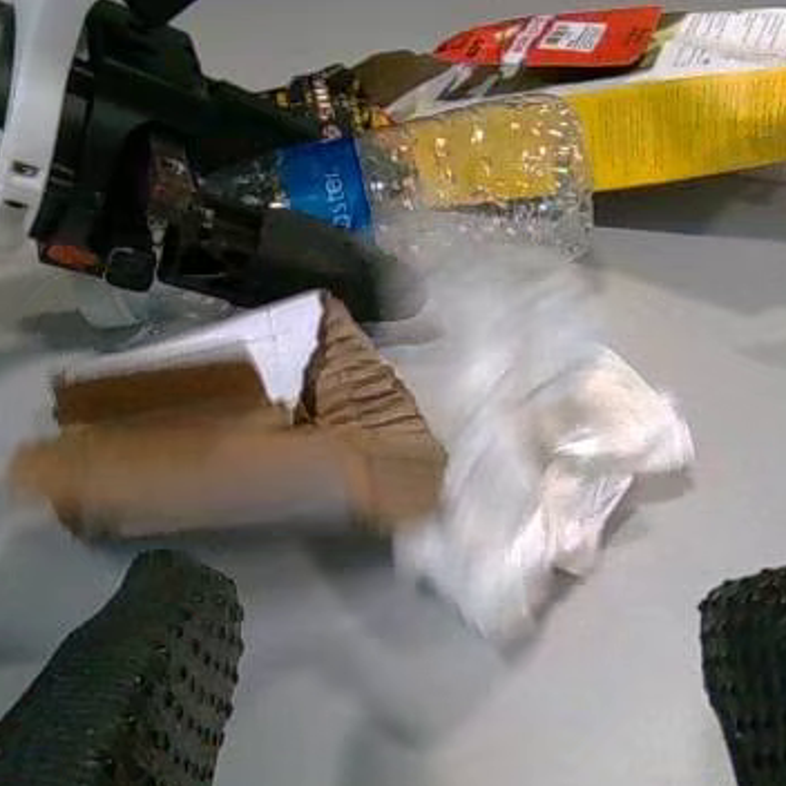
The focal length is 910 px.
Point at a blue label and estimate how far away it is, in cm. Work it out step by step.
Position in the image: (322, 184)
Endpoints: (314, 144), (332, 224)
Span in pixels = √((332 - 314)² + (224 - 144)²) = 82 px
True span ≈ 2.2 cm
Distance = focal length · true span / span in pixels = 910 · 2.2 / 82 = 24.4 cm
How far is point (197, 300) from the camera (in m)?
0.26
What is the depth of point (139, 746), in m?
0.07
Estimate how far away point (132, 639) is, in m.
0.08
